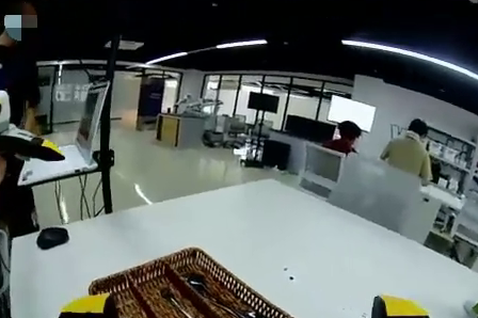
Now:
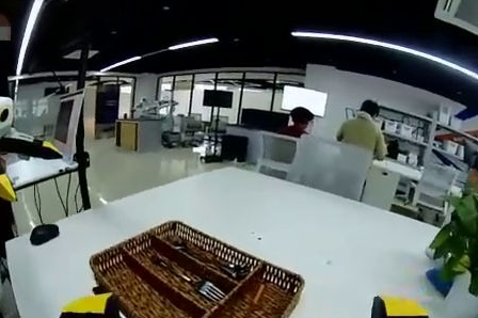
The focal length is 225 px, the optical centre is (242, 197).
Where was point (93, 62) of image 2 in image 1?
[138, 54]
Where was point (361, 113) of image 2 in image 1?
[409, 133]
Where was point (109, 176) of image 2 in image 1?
[146, 170]
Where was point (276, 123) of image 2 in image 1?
[321, 133]
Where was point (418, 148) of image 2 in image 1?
[460, 174]
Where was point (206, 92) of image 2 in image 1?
[252, 94]
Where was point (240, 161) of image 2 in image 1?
[281, 169]
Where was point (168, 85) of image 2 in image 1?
[214, 84]
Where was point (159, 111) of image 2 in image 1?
[203, 109]
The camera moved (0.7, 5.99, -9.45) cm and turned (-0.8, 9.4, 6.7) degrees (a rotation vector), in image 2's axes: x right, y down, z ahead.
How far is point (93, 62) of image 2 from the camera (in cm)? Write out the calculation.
Same point in image 1: (138, 54)
Lens distortion: too large to triangulate
Depth ≈ 466.6 cm
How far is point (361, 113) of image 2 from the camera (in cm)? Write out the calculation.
Same point in image 1: (409, 133)
Lens distortion: too large to triangulate
Depth ≈ 202.7 cm
